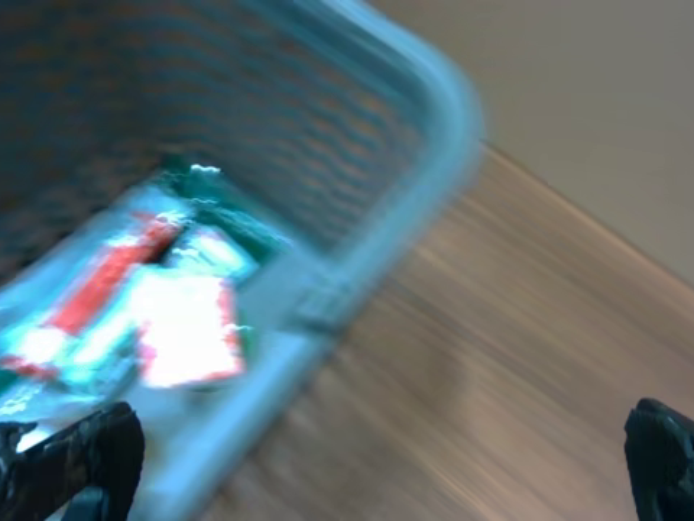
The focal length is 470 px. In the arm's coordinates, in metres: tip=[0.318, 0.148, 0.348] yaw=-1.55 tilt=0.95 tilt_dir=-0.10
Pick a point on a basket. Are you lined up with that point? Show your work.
Basket: at (288, 89)
Spot straight below the gripper: (314, 489)
Offset right in the image ≈ -0.048 m
Offset up in the image ≈ 0.259 m
Image right, in the arm's axes = (cos(yaw), sin(yaw)) = (cos(-1.55), sin(-1.55)) = (0.021, -1.000)
Image up, in the arm's axes = (-sin(yaw), cos(yaw)) = (1.000, 0.021)
Move = offset right × image right + offset up × image up = -0.048 × (0.021, -1.000) + 0.259 × (1.000, 0.021) = (0.258, 0.053) m
New position = tip + move = (0.318, 0.148) + (0.258, 0.053) = (0.576, 0.201) m
Length of the move = √(0.258² + 0.053²) = 0.263 m
Lined up (within 0.02 m)? 0.263 ≥ 0.02, so no
